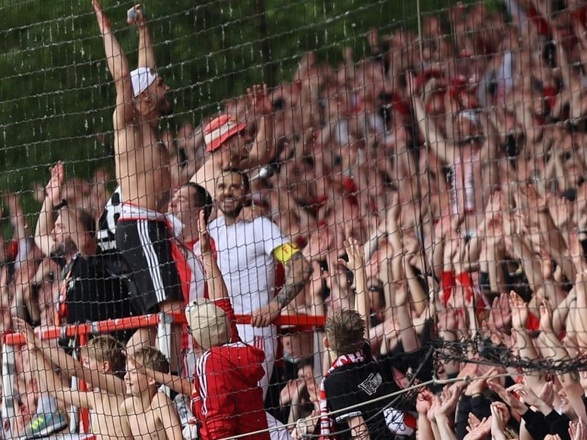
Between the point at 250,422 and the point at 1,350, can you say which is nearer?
the point at 250,422

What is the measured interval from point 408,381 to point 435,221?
4393 millimetres

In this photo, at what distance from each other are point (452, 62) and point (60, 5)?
13.7ft

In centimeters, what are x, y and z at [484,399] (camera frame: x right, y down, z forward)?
(92, 86, 1899)

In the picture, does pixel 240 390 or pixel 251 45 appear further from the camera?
pixel 251 45

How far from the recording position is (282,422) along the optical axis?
20816mm

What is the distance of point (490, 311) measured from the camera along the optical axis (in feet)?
68.3

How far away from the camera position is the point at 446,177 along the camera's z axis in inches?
900

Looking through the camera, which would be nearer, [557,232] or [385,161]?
[557,232]

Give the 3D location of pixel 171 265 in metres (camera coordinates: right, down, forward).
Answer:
(-0.70, 0.26, 22.92)

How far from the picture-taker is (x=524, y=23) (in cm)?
2460

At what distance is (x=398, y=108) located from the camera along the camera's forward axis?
24525 mm

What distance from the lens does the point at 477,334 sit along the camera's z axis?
17.6m

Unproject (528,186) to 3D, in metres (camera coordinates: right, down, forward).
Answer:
(1.27, -0.18, 21.33)

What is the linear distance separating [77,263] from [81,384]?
7.92 ft

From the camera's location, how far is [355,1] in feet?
91.7

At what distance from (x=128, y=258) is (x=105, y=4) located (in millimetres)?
3445

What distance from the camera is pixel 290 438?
1946 centimetres

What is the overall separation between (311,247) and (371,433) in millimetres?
4864

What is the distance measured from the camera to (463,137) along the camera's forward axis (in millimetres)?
22405

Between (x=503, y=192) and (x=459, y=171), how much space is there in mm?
454
